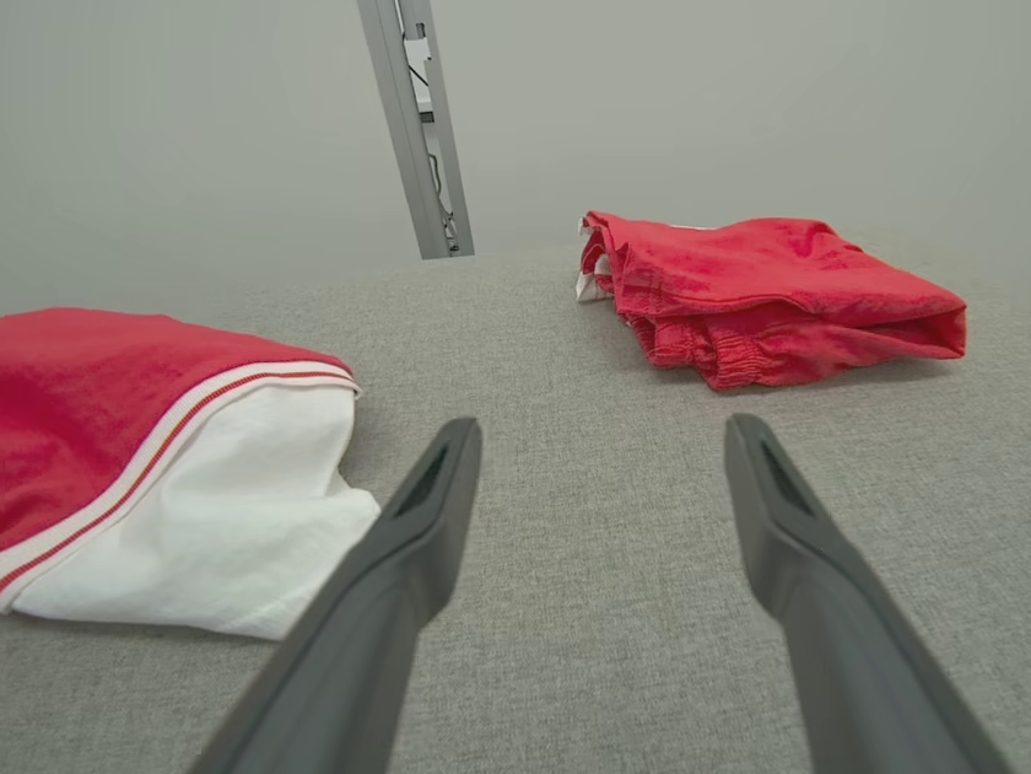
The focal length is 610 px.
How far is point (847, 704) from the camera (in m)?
0.06
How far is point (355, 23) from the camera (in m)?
0.63
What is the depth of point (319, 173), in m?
0.71
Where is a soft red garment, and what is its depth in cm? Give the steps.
Pixel: (755, 299)
Opposite edges: (614, 299), (964, 310)
Size in the image = √((964 − 614)² + (310 − 299)²) = 350 px
Real size ≈ 16.3 cm
Depth = focal length × real size / size in the image = 610 × 16.3 / 350 = 28.4 cm
